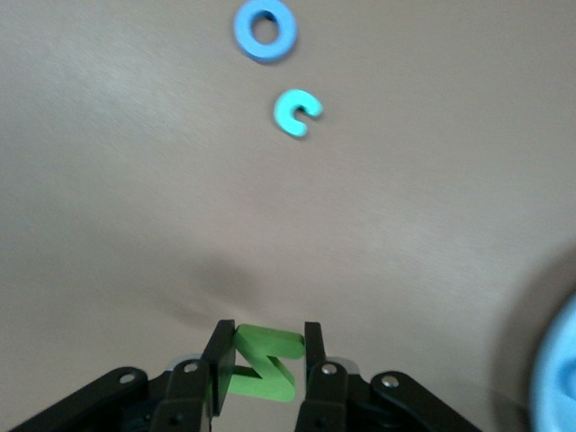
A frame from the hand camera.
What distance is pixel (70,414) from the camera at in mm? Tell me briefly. About 93 mm.
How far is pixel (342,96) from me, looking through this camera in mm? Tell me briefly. Close to 205 mm.
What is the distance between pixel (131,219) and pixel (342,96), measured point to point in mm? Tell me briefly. Straight line: 142 mm.
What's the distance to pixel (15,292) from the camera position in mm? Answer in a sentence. It's roughly 198 mm from the lens.
